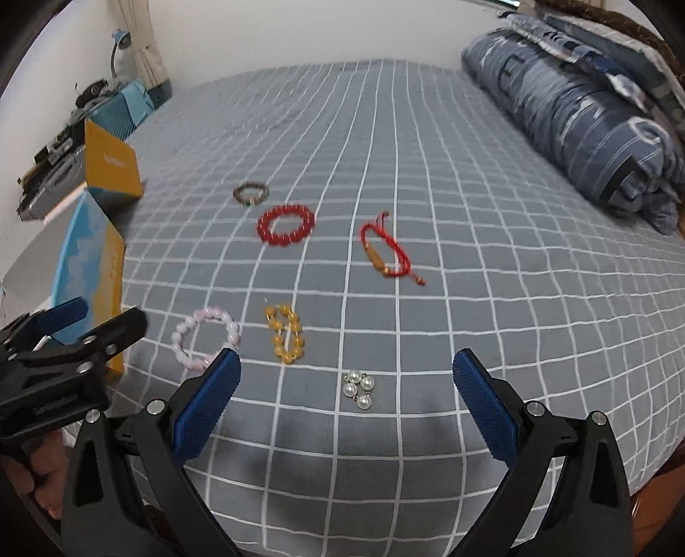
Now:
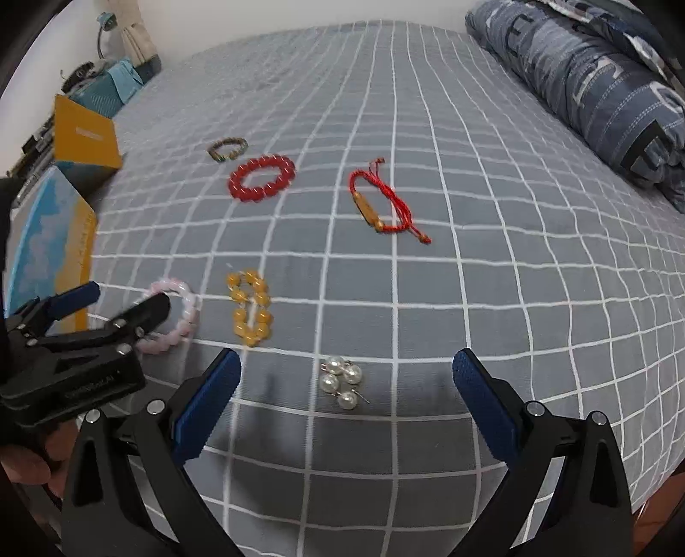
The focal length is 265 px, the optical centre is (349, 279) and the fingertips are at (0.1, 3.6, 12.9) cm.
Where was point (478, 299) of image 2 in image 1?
[461, 327]
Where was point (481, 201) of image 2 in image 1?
[467, 248]
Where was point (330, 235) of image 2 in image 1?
[347, 278]
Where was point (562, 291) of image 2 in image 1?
[531, 319]
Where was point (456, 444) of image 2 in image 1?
[448, 441]
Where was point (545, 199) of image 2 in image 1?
[521, 242]
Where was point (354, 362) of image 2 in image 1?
[369, 374]
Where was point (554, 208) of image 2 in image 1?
[529, 249]
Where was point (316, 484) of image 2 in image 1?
[341, 466]
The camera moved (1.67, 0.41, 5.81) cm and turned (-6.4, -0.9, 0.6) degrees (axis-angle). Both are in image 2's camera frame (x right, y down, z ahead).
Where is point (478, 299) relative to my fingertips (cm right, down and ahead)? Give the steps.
In image 1: (461, 327)
Lens distortion: small
With the camera's turn undone = (461, 327) rotated by (6.4, 0.9, -0.6) degrees = (465, 296)
Disparity in x = 465 - 478 = -13 px
Pixels from centre = 465 - 349 = 116 px
Depth = (focal length × move right - pixels from centre × move ahead) / disparity = (265 × 1.67 - 116 × 5.81) / (-13) = (442.55 - 673.96) / (-13) = -231.41 / (-13) = 17.8 cm
Right of the camera ≈ 9.5 cm
Down from the camera ≈ 1.5 cm
Offset = (right, down, depth) - fingertips = (9.5, 1.5, 17.8) - (0.1, 3.6, 12.9) = (9.4, -2.1, 4.9) cm
Between the fingers? no
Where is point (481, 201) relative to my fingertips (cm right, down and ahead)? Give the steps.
In image 1: (467, 248)
Lens distortion: too large to triangulate
Depth by eye ≈ 21.4 cm
Right of the camera ≈ 12.2 cm
Down from the camera ≈ -7.1 cm
Offset = (right, down, depth) - fingertips = (12.2, -7.1, 21.4) - (0.1, 3.6, 12.9) = (12.1, -10.7, 8.5) cm
Between the fingers? no
